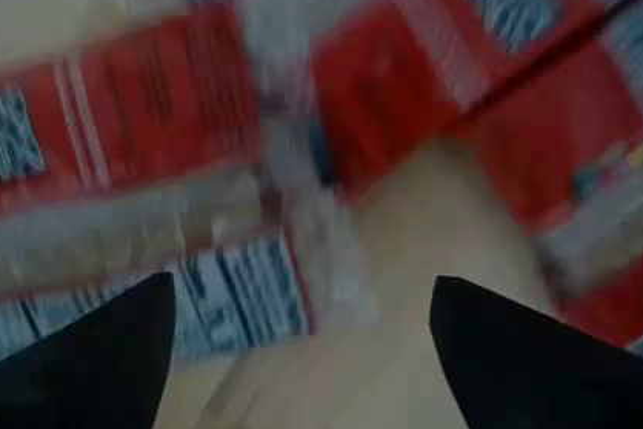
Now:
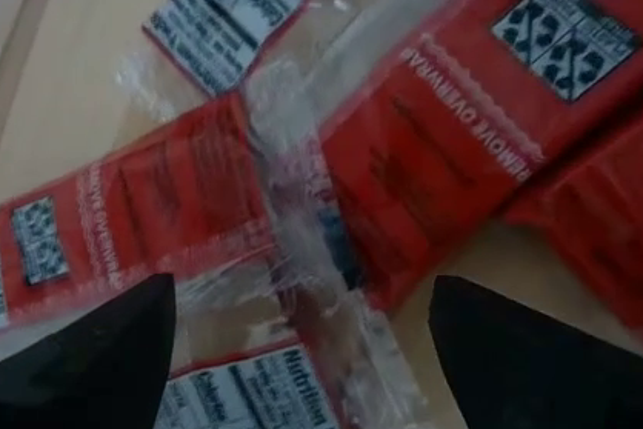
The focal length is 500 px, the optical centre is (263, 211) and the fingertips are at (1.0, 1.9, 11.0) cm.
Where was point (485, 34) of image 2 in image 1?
out of view
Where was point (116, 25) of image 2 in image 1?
out of view
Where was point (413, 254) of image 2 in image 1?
[375, 158]
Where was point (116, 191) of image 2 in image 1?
[102, 88]
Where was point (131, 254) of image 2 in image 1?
[120, 152]
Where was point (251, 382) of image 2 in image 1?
[233, 268]
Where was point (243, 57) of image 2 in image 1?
out of view
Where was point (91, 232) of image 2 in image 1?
[74, 128]
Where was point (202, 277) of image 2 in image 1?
[192, 177]
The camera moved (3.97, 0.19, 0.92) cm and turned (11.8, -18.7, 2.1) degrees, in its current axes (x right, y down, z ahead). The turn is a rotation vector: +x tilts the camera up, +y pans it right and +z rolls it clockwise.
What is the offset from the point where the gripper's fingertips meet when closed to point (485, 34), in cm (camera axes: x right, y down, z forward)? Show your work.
Same point in image 1: out of view, so can't triangulate
Depth ≈ 10.2 cm
Right of the camera = (x - centre x) * depth / focal length = (485 - 263) * 10.2 / 500 = 4.5 cm
Down from the camera = (y - centre y) * depth / focal length = (34 - 211) * 10.2 / 500 = -3.6 cm
Offset = (right, down, depth) - fingertips = (4.5, -3.6, 10.2) - (1.0, 1.9, 11.0) = (3.5, -5.5, -0.8) cm
Would the fingertips close on that exact spot? no
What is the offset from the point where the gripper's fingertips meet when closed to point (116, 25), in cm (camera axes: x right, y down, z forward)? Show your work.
Same point in image 1: out of view, so can't triangulate
Depth ≈ 14.3 cm
Right of the camera = (x - centre x) * depth / focal length = (116 - 263) * 14.3 / 500 = -4.2 cm
Down from the camera = (y - centre y) * depth / focal length = (25 - 211) * 14.3 / 500 = -5.3 cm
Offset = (right, down, depth) - fingertips = (-4.2, -5.3, 14.3) - (1.0, 1.9, 11.0) = (-5.2, -7.2, 3.3) cm
Would the fingertips close on that exact spot? no
